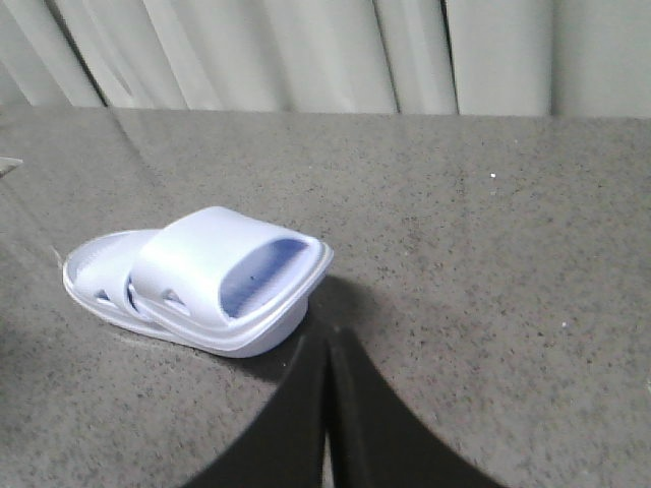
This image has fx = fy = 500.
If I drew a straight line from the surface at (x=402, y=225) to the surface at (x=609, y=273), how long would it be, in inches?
6.4 in
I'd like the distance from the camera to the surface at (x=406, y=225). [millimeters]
433 mm
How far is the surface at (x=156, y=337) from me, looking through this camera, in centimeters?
40.3 cm
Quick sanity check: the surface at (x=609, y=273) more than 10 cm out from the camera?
Yes
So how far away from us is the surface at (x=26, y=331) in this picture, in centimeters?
46.1 cm
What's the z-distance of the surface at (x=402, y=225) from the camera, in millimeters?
434 mm
